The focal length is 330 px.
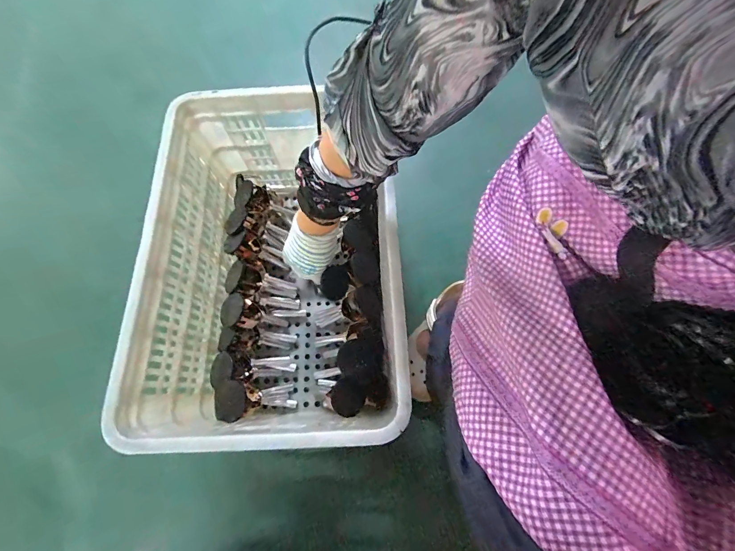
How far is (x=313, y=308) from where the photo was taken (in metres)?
0.718

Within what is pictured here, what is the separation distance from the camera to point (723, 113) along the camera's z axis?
158 mm

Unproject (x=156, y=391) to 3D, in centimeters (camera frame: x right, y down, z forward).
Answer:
(-30.0, 16.5, 47.4)

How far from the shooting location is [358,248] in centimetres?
63.0

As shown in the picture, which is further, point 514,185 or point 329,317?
point 329,317

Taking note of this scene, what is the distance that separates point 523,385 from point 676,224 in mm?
157

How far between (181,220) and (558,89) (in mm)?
547

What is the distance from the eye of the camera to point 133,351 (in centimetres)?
44.1

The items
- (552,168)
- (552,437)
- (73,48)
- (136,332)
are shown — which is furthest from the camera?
(73,48)

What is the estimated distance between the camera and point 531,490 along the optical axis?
253mm

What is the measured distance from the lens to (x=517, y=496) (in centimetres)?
26.0

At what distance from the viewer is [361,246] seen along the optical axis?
630 mm

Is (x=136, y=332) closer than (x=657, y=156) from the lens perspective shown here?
No

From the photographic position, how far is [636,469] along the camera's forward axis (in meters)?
0.240

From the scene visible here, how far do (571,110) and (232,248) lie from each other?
0.582 metres

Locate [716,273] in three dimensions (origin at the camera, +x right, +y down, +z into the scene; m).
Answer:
(0.273, -0.002, 0.257)

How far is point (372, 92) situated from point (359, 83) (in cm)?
1.7

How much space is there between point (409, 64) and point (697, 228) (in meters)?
0.215

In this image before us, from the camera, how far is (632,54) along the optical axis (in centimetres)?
15.5

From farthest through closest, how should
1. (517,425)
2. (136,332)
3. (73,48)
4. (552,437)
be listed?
(73,48)
(136,332)
(517,425)
(552,437)

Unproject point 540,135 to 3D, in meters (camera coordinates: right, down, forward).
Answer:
(0.191, -0.155, 0.365)

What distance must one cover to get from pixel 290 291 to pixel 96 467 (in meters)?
0.593

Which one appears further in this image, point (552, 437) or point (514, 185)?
point (514, 185)
